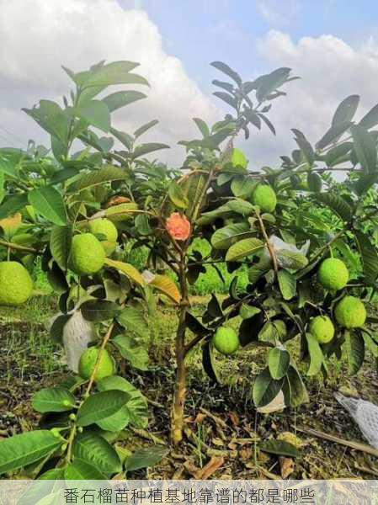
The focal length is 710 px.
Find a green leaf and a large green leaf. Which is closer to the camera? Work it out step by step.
Green leaf: at (98, 178), depth ≈ 145.6 cm
Large green leaf: at (101, 406), depth ≈ 124.9 cm
Comparison: 124.9 < 145.6
Closer: large green leaf
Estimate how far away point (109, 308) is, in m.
1.561
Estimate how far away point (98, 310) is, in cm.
156.4
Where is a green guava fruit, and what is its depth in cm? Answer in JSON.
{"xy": [87, 254], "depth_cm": 136.0}
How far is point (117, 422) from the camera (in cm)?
131.9
